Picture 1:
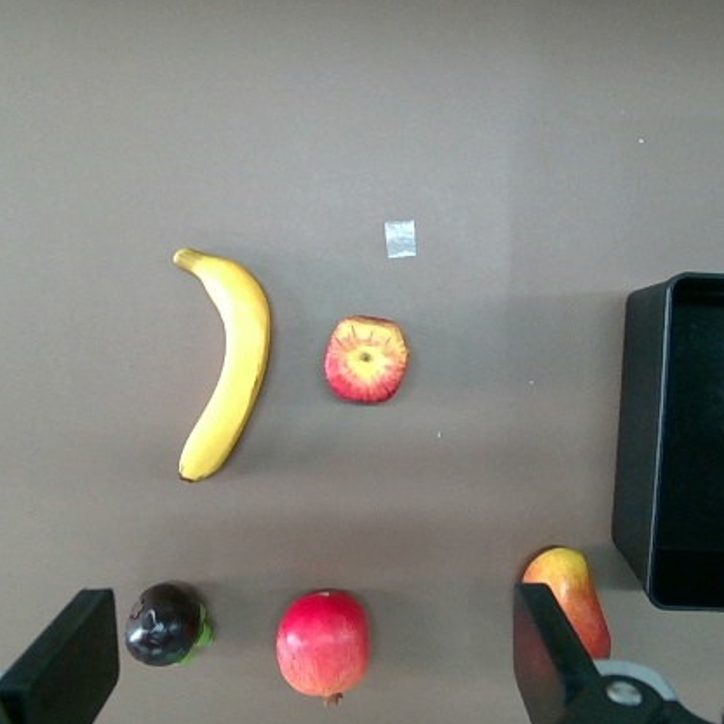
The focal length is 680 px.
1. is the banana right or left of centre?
left
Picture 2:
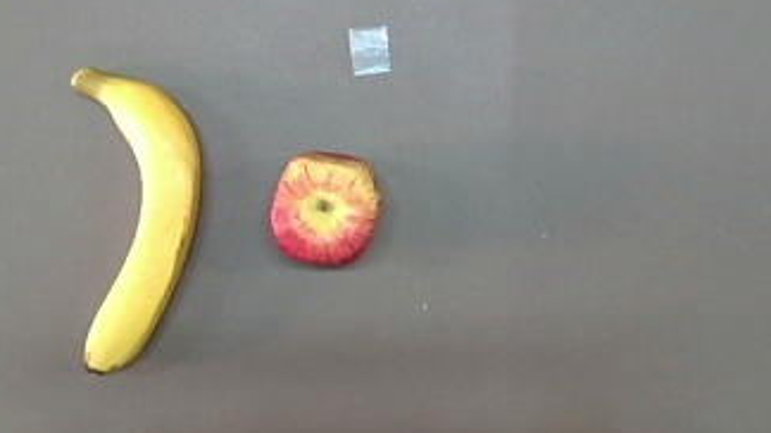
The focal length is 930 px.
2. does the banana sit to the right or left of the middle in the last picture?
left
